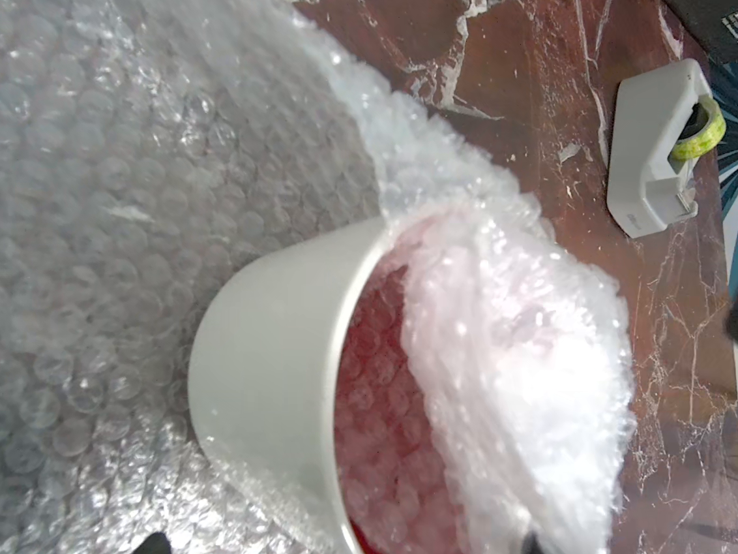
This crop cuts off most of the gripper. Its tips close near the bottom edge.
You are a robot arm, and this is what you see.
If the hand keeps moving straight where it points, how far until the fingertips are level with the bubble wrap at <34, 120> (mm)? 67 millimeters.
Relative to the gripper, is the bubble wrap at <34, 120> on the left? Yes.
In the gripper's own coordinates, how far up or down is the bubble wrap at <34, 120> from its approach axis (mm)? 75 millimeters up.
